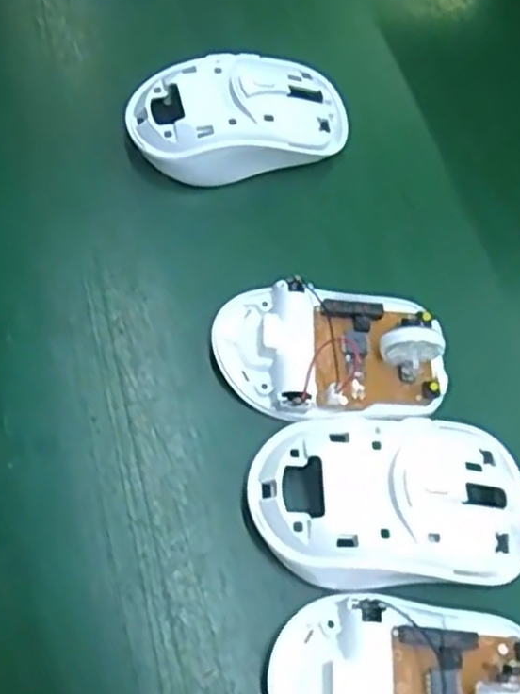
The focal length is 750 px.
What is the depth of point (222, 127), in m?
0.343
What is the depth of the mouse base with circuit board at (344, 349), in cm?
31.1
